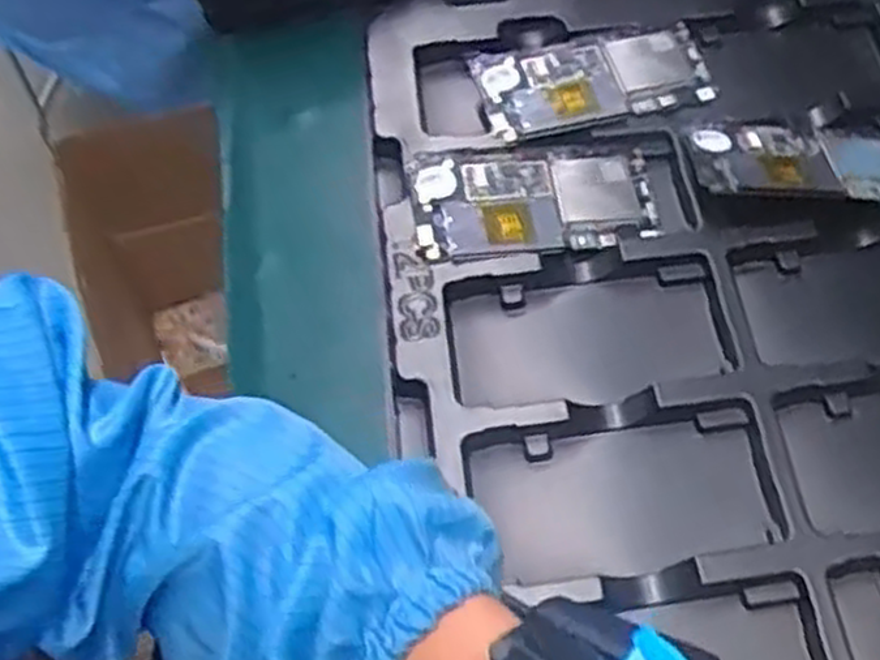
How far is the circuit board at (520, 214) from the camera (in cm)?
50.1
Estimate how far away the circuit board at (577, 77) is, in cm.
54.4
